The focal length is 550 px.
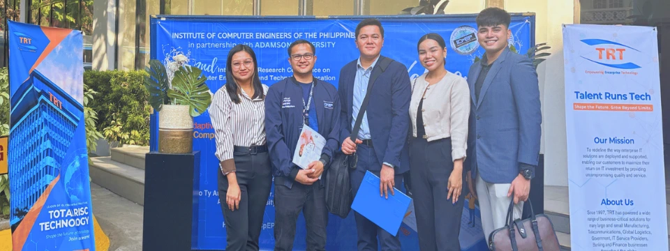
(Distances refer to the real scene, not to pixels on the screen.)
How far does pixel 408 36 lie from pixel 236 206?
5.74 ft

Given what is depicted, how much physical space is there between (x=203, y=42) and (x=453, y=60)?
1882mm

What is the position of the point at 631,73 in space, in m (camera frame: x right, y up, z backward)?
(1.82, 0.32, -3.39)

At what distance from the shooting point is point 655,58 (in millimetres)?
3416

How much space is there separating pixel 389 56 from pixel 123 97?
19.4 feet

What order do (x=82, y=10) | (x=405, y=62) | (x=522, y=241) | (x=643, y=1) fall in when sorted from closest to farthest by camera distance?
1. (x=522, y=241)
2. (x=405, y=62)
3. (x=643, y=1)
4. (x=82, y=10)

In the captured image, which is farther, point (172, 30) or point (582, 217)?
point (172, 30)

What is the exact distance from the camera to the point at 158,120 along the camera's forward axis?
3.99 meters

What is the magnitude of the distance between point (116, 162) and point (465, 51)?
5901 millimetres

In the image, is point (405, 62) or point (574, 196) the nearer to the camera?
point (574, 196)

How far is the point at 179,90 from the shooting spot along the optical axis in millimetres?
3801

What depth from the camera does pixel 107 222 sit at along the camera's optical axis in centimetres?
577

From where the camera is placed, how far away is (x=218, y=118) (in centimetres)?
354

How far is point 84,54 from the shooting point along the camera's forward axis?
12.7m

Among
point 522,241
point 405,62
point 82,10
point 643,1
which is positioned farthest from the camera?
point 82,10

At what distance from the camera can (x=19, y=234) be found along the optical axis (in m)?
3.35

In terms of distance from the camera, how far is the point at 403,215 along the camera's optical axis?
3559mm

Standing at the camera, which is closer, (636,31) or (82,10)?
(636,31)

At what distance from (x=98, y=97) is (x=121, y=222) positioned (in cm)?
405

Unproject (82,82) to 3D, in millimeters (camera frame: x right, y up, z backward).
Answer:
(-1656, 281, -3619)

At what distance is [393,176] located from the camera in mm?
3555

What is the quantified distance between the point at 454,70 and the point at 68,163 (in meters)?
2.70

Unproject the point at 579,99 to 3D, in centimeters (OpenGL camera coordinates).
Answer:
(149, 16, -338)
